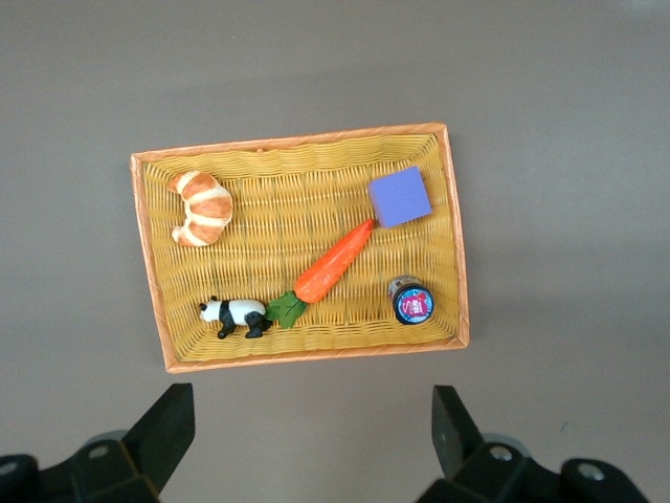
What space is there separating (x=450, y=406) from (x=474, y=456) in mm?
26

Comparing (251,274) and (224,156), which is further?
(251,274)

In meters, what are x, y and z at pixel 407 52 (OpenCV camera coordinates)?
(0.094, -0.275, 0.546)

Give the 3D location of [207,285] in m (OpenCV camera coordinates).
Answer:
(-0.184, 0.042, 0.571)

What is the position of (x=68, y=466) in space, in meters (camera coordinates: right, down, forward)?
(-0.068, 0.053, 0.101)

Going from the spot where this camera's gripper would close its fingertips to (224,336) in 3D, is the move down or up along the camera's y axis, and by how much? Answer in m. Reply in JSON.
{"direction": "down", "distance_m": 0.049}

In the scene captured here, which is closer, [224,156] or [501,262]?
[224,156]

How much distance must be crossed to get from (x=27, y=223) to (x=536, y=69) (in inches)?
29.13

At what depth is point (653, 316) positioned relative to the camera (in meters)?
0.57

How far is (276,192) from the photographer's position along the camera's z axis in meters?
0.56

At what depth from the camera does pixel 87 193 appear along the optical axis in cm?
56.7

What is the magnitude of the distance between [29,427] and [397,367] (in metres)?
0.55

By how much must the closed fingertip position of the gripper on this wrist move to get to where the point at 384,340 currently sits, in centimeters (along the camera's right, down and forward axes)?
(7.1, 4.8, 37.0)

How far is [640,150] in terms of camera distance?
0.55 meters

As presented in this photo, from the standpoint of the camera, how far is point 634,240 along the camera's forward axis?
1.853 ft

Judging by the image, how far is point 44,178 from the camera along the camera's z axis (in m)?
0.56

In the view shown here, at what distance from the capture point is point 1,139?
1.840 feet

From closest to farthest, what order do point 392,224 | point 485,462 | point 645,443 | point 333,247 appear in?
point 485,462 < point 392,224 < point 333,247 < point 645,443

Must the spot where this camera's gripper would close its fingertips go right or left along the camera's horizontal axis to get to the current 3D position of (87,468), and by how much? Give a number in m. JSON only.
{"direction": "left", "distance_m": 0.051}

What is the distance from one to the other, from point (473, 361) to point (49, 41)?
737mm

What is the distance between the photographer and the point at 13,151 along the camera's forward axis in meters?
0.56

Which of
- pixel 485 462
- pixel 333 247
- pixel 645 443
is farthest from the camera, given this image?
pixel 645 443

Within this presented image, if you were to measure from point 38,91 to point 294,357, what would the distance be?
50.7 cm

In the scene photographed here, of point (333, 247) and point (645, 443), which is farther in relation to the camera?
point (645, 443)

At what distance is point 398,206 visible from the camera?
0.50 m

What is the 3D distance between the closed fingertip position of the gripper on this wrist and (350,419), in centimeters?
46.2

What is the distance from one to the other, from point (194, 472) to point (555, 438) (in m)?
0.54
